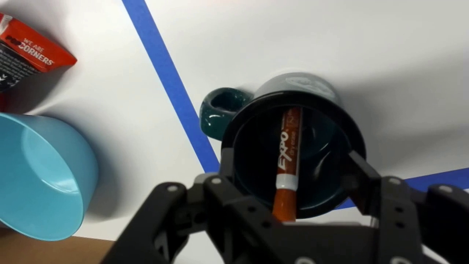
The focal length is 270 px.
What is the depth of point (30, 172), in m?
0.390
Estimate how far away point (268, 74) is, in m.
0.263
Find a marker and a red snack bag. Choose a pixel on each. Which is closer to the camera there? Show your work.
Marker: pixel (291, 146), depth ≈ 21.5 cm
Red snack bag: pixel (36, 48), depth ≈ 28.1 cm
Comparison: 21.5 < 28.1
Closer to the camera: marker
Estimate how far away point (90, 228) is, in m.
0.423
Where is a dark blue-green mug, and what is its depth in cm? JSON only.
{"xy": [329, 202], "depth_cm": 20.2}
